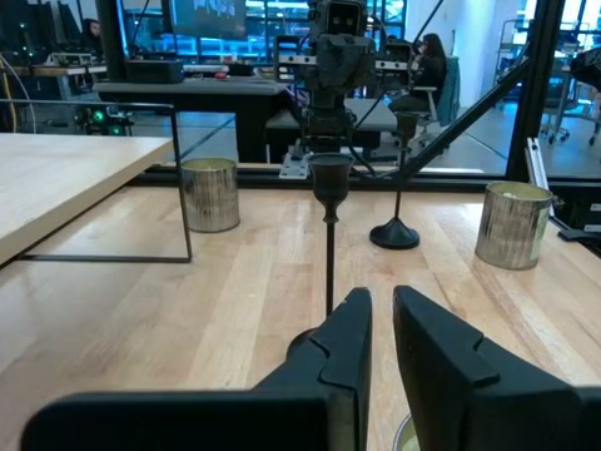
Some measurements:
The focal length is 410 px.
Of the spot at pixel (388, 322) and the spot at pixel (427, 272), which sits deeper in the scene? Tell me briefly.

The spot at pixel (427, 272), I'd say.

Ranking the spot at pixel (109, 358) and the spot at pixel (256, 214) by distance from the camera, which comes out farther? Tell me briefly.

Farther: the spot at pixel (256, 214)

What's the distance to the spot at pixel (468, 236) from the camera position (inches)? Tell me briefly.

I'd estimate 22.4 inches.

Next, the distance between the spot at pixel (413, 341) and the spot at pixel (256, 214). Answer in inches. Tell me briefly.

They're about 22.7 inches apart.

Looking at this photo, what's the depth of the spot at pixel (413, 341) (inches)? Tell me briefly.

Depth: 3.3 inches.

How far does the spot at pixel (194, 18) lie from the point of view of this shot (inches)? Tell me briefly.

I'd estimate 43.1 inches.

